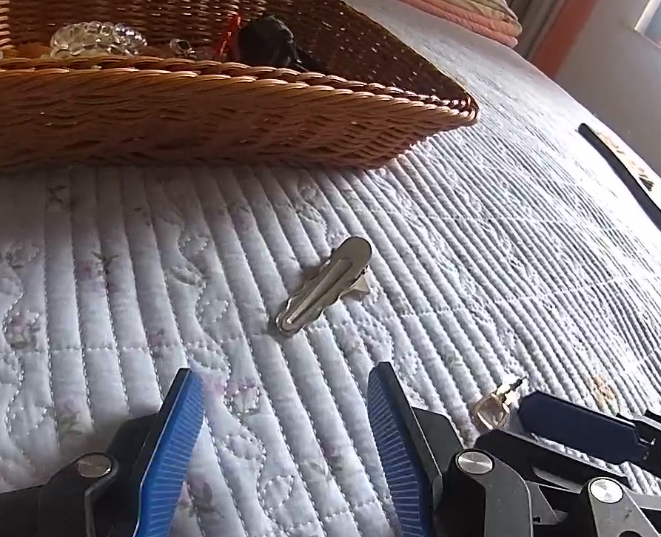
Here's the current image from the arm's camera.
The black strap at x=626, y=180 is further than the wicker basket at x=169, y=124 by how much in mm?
The depth gap between the wicker basket at x=169, y=124 and the farther black strap at x=626, y=180 is 472 mm.

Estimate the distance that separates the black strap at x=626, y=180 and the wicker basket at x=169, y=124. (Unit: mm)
A straight line from the black strap at x=626, y=180 to the wicker basket at x=169, y=124 would be 739 mm long.

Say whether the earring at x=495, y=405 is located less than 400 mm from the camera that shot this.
yes

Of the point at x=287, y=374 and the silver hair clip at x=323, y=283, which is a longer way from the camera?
Of the point at x=287, y=374 and the silver hair clip at x=323, y=283, the more distant from the viewpoint is the silver hair clip at x=323, y=283.

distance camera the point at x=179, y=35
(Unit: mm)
The distance from the camera to the point at x=179, y=35 is 268 mm.

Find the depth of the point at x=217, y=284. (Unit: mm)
In this image, the depth of the point at x=217, y=284 is roughly 161 mm.

